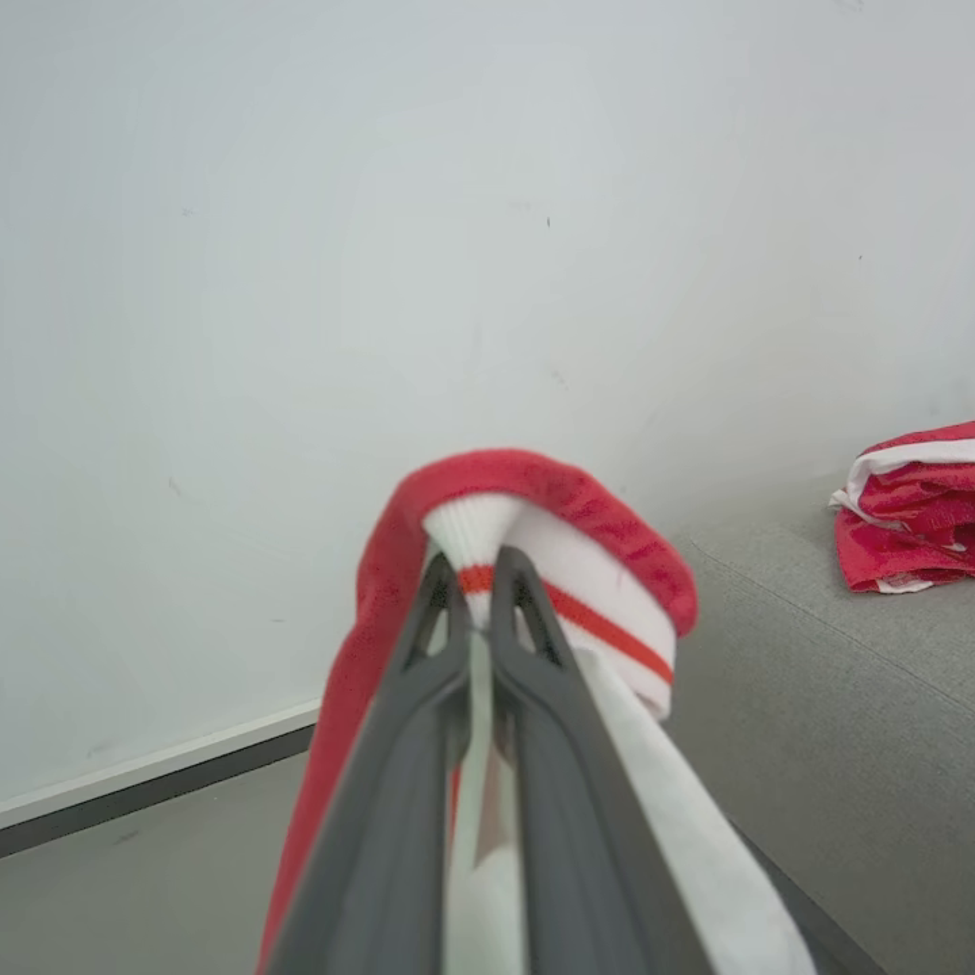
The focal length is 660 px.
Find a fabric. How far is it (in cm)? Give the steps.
Position in the image: (947, 505)
Edges: (935, 430), (962, 578)
Span in pixels = √((962 - 935)² + (578 - 430)²) = 150 px
Physical span ≈ 12.0 cm
Distance = focal length × physical span / span in pixels = 660 × 12.0 / 150 = 52.8 cm
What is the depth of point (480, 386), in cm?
73.8
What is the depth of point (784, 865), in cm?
56.0
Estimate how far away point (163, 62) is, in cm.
49.7
